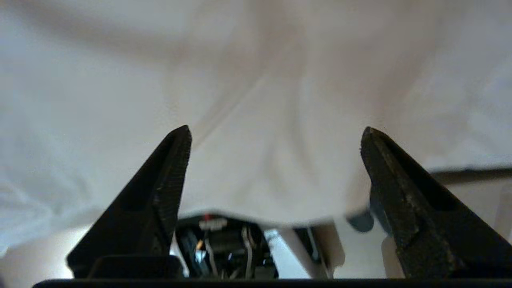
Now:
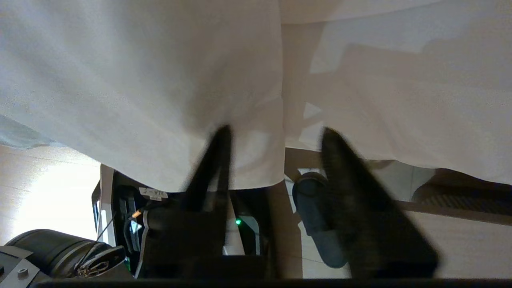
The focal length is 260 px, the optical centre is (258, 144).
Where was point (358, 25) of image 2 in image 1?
[394, 119]
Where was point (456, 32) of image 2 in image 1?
[439, 115]
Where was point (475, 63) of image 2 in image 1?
[449, 124]
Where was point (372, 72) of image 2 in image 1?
[403, 136]
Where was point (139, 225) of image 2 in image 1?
[203, 253]
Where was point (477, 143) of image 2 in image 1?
[458, 154]
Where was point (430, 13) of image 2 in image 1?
[426, 110]
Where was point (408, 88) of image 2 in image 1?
[421, 139]
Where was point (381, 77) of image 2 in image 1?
[408, 137]
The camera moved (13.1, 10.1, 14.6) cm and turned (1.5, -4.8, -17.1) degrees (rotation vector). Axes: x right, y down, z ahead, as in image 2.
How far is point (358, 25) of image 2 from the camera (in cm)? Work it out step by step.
In image 1: (394, 119)
Lens distortion: small
Without the rotation = (394, 119) rotated by (-1.5, 4.8, 17.1) degrees = (423, 171)
Disparity in y = 171 - 25 = 146 px
Pixels from centre = 171 - 144 = 27 px
Depth = (focal length * move down - pixels from centre * move ahead) / disparity = (260 * 10.1 - 27 * 14.6) / 146 = (2626 - 394.2) / 146 = 2231.8 / 146 = 15.3 cm
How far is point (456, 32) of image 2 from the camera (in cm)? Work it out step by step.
In image 1: (439, 115)
Lens distortion: small
Without the rotation = (439, 115) rotated by (-1.5, 4.8, 17.1) degrees = (473, 182)
Disparity in y = 182 - 32 = 150 px
Pixels from centre = 182 - 144 = 38 px
Depth = (focal length * move down - pixels from centre * move ahead) / disparity = (260 * 10.1 - 38 * 14.6) / 150 = (2626 - 554.8) / 150 = 2071.2 / 150 = 13.8 cm
